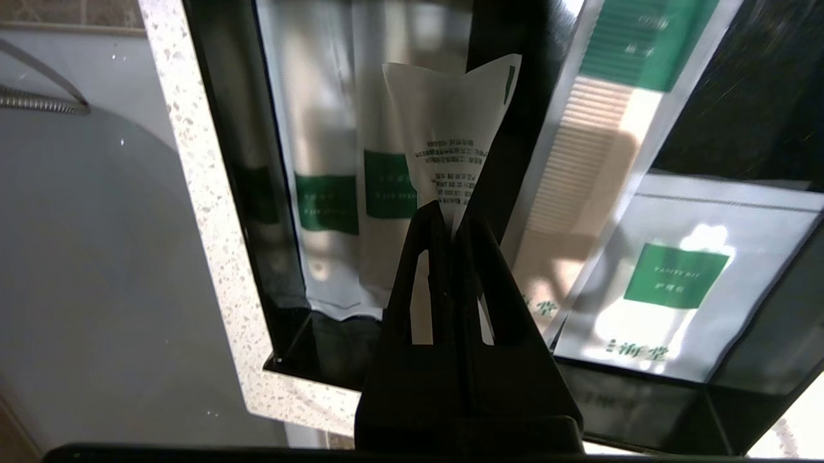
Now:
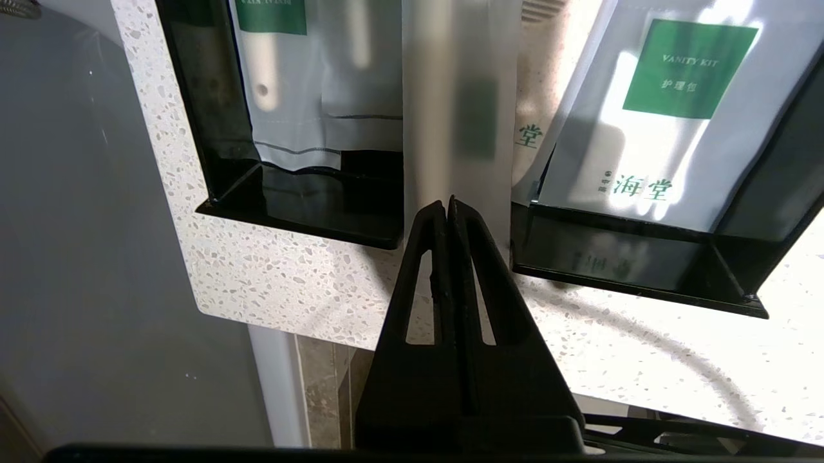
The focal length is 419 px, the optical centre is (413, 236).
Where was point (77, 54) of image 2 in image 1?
[118, 139]
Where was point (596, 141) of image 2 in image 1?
[602, 318]
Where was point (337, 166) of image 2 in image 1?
[378, 316]
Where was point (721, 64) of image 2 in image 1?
[702, 276]
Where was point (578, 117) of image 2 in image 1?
[586, 300]
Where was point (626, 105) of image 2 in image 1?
[626, 296]
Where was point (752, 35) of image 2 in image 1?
[725, 259]
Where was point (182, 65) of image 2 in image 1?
[259, 273]
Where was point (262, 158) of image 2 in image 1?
[313, 307]
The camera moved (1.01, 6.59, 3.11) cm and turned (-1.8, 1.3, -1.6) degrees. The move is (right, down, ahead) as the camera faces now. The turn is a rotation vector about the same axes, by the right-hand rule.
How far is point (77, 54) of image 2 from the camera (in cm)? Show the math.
Same point in image 1: (118, 139)
Lens distortion: small
With the camera's turn undone = (118, 139) rotated by (1.8, -1.3, 1.6) degrees = (104, 115)
Parallax in y = 115 − 54 = 61 px
Pixels from centre = 115 − 236 = -121 px
Depth = (focal length × move down − pixels from centre × move ahead) / parallax = (419 × 6.59 − (-121) × 3.11) / 61 = (2761.21 − (-376.31)) / 61 = 3137.52 / 61 = 51.4 cm
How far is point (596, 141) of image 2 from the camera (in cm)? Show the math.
Same point in image 1: (602, 318)
Lens distortion: small
With the camera's turn undone = (602, 318) rotated by (1.8, -1.3, 1.6) degrees = (587, 309)
Parallax in y = 309 − 141 = 168 px
Pixels from centre = 309 − 236 = 73 px
Depth = (focal length × move down − pixels from centre × move ahead) / parallax = (419 × 6.59 − 73 × 3.11) / 168 = (2761.21 − 227.03) / 168 = 2534.18 / 168 = 15.1 cm
